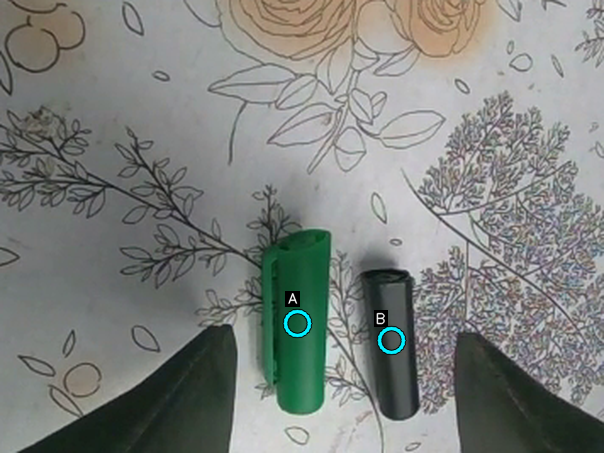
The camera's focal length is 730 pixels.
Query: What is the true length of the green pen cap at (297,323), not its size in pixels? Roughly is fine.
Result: 4 cm
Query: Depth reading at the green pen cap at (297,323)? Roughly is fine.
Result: 16 cm
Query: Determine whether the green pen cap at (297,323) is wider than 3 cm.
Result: No
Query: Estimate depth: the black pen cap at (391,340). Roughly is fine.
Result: 18 cm
